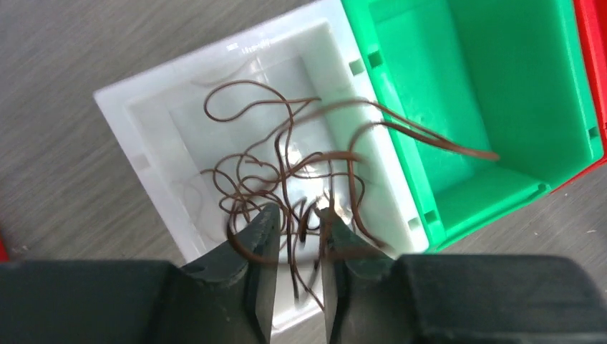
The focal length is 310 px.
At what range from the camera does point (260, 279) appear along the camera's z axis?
9.7cm

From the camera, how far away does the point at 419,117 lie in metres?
0.241

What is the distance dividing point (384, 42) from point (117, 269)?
0.233 metres

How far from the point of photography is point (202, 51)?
0.137m

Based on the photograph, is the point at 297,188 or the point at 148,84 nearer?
the point at 148,84

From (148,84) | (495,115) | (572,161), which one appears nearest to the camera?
(148,84)

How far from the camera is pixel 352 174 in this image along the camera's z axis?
0.209m

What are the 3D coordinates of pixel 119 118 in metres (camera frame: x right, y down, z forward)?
(-0.081, -0.024, 0.135)

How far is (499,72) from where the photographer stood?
8.34 inches

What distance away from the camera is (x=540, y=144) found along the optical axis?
0.208 m

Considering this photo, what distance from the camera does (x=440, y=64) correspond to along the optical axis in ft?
0.776

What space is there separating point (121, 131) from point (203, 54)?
0.164 ft

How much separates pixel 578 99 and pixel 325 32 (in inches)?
5.93

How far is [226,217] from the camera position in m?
0.221

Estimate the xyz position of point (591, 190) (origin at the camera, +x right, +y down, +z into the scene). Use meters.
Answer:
(0.267, 0.015, 0.284)

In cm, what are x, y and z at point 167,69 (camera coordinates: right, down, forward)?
(-6.0, -4.6, 13.5)

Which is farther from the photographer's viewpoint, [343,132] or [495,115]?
[495,115]

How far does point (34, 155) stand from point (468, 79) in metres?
0.314

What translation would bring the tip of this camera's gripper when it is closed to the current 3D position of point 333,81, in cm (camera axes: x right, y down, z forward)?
(1.9, -6.8, 2.0)

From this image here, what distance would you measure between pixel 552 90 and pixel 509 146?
0.059 metres

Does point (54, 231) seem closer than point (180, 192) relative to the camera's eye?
No

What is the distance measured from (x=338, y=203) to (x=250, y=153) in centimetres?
7.6

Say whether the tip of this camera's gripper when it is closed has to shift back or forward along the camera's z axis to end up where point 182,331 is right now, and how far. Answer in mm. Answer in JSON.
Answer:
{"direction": "back", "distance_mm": 101}

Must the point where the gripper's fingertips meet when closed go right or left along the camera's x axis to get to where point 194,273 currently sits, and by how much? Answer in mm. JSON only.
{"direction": "left", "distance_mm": 23}

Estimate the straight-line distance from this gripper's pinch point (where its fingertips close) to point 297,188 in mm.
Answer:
78

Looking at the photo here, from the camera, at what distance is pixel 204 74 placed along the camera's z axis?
5.55 inches

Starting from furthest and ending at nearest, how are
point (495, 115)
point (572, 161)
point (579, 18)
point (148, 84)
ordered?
point (495, 115) > point (572, 161) > point (579, 18) > point (148, 84)
